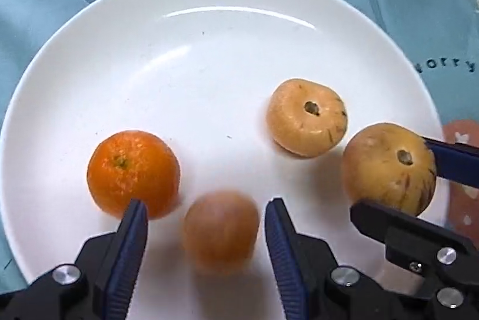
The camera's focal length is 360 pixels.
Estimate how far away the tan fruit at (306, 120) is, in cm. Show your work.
Physical size ~ 4.2 cm
Edge pixels: (295, 156), (318, 84)
Size in pixels = sqrt((318 - 295)**2 + (156 - 84)**2) = 76 px
Distance from the camera = focal length * physical size / size in pixels = 360 * 4.2 / 76 = 19.9 cm
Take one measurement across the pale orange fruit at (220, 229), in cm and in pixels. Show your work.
Physical size ~ 3.7 cm
Edge pixels: (218, 272), (222, 189)
Size in pixels = sqrt((222 - 218)**2 + (272 - 189)**2) = 83 px
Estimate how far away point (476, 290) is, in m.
0.076
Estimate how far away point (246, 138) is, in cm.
21.2
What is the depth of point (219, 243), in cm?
14.4
